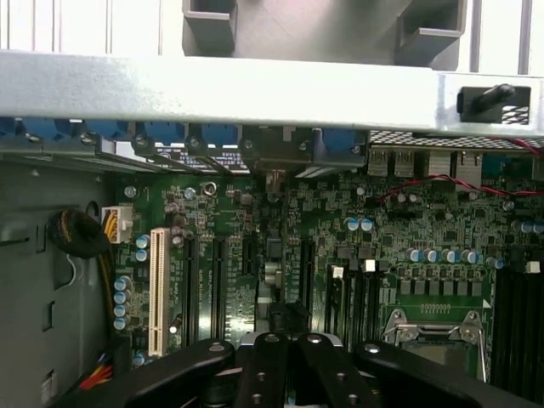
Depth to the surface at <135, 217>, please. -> 23.4cm
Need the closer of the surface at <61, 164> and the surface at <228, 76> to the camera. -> The surface at <228, 76>
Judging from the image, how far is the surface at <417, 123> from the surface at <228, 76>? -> 5.0cm
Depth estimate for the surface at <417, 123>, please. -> 8.7cm
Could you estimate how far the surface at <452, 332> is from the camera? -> 24.1cm
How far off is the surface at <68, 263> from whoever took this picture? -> 19.2cm
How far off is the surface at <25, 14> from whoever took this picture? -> 25.3cm
